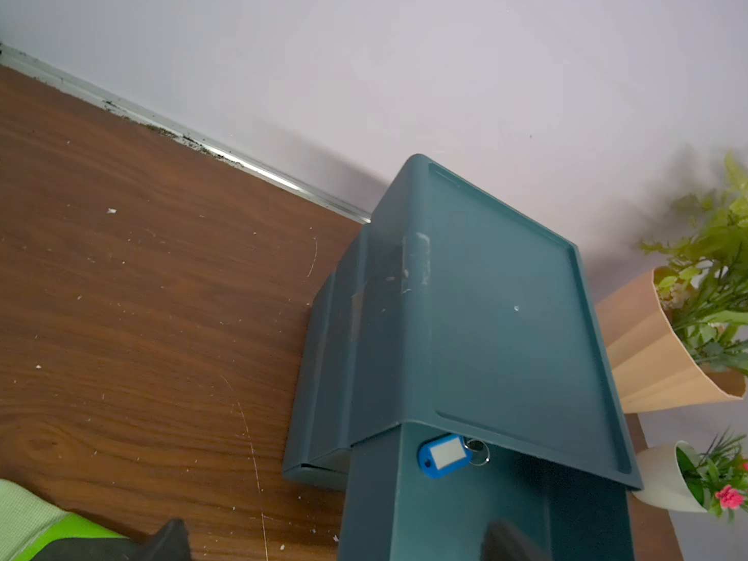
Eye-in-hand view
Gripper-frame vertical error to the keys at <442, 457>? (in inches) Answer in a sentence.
In the gripper's frame, the vertical correction needed to align with the keys at <442, 457> is 3.8 inches down.
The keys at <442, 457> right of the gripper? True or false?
True
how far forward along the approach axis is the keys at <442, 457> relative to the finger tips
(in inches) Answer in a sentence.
To be level with the keys at <442, 457>, the gripper must still advance 4.6 inches.
